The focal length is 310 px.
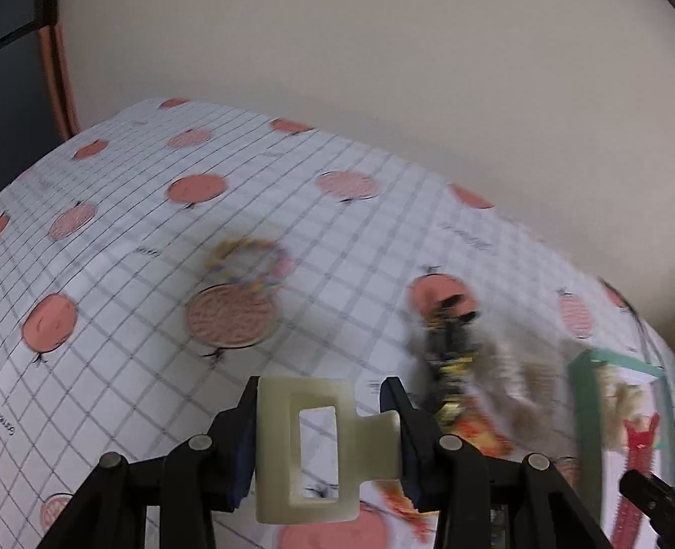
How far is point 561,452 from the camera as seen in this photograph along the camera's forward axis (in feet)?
0.60

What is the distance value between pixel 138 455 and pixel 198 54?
2.159 ft

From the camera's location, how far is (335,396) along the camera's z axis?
0.10 m

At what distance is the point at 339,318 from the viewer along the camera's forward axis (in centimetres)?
23.6

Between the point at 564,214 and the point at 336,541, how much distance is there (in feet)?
1.63

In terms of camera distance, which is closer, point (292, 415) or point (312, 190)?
point (292, 415)

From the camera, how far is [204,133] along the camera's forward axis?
409 millimetres

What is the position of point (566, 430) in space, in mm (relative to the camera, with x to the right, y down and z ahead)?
(213, 134, 197)

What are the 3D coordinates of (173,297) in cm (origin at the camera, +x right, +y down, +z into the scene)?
(-13.2, 1.6, 22.3)

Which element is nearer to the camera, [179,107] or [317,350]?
[317,350]

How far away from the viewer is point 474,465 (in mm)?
61

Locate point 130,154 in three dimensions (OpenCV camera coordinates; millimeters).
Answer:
(-303, -189, 360)

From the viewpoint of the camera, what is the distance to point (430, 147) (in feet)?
1.36

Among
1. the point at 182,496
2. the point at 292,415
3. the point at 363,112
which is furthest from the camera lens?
the point at 363,112

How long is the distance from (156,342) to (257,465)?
0.528ft

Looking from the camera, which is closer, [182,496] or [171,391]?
[182,496]

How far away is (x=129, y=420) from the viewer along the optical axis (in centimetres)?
15.4

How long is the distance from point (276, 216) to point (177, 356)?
167 millimetres

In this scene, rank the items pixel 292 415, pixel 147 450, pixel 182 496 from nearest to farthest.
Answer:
pixel 182 496, pixel 292 415, pixel 147 450

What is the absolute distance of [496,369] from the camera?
19.8 cm

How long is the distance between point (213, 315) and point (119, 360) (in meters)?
0.08

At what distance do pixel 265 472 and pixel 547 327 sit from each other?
31.3cm

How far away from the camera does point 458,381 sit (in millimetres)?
187
